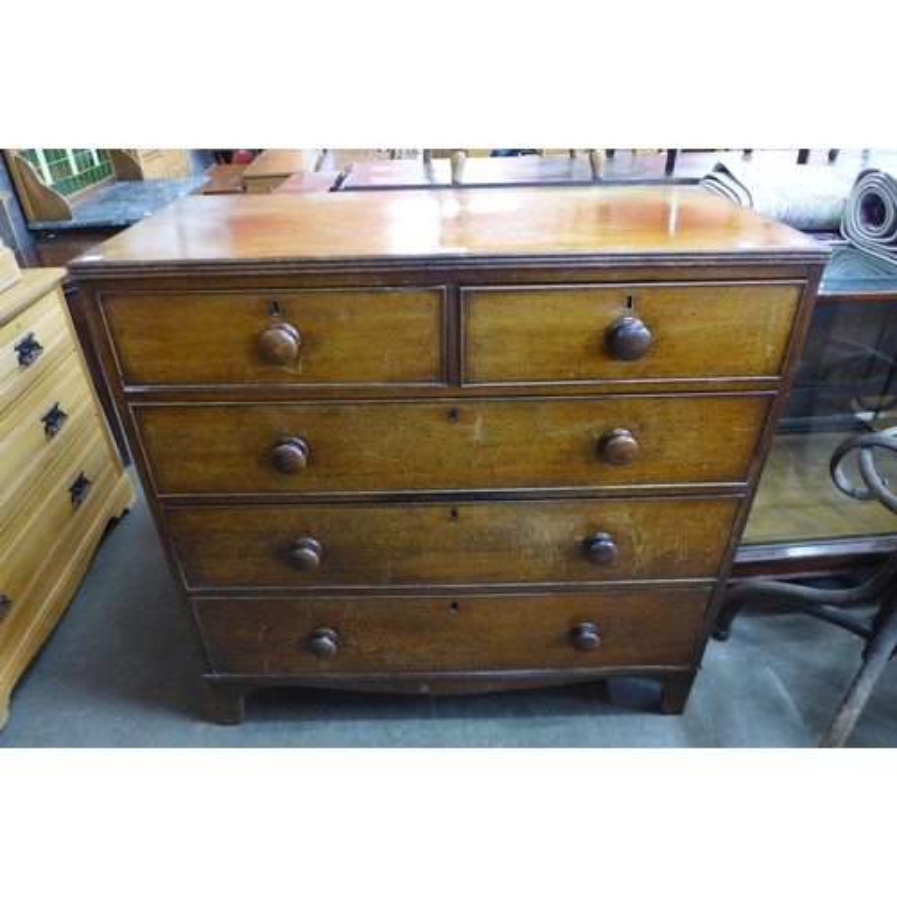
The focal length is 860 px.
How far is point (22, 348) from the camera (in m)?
1.757
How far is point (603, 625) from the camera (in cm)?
154.4
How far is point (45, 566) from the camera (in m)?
1.849
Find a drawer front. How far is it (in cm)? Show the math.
Pixel: (451, 444)
Edge pixels: (144, 449), (757, 438)
Span in the image = √((757 - 144)² + (449 - 438)²) = 613 px
Physical span ≈ 95.0 cm
Depth = focal length × physical span / span in the image = 860 × 95.0 / 613 = 133.3 cm
